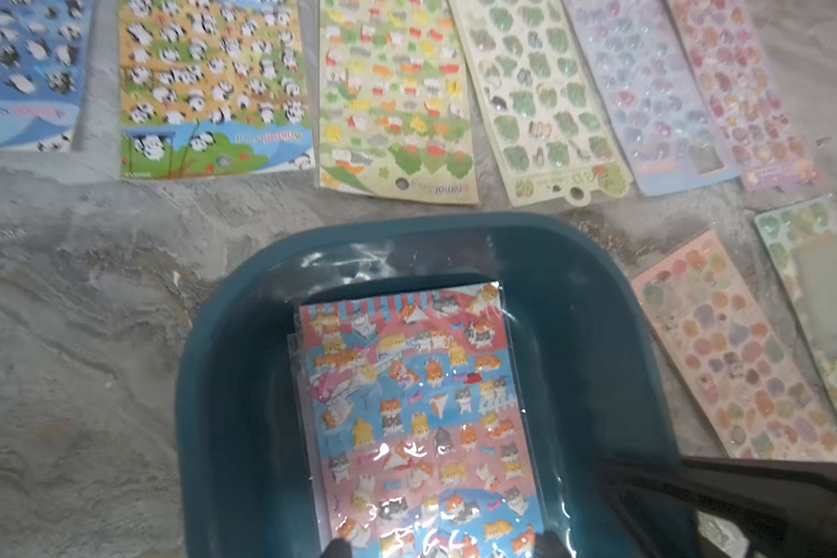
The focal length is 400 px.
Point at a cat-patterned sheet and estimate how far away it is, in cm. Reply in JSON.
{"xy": [420, 449], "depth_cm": 17.8}
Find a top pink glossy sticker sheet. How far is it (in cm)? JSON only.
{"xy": [771, 151], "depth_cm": 32.3}
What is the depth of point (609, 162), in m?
0.276
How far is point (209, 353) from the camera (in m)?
0.125
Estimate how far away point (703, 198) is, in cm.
29.6
